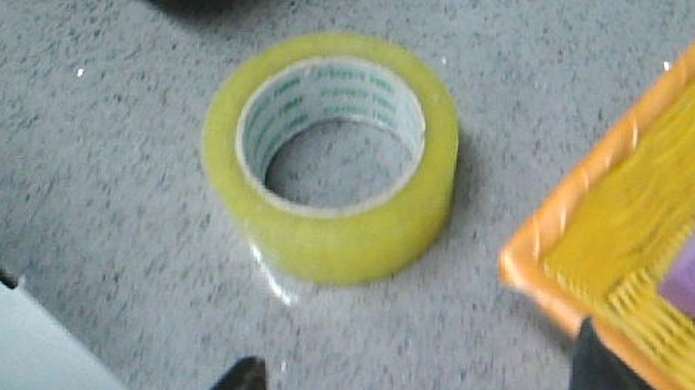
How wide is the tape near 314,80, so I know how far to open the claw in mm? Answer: 107
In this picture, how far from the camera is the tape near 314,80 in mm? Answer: 341
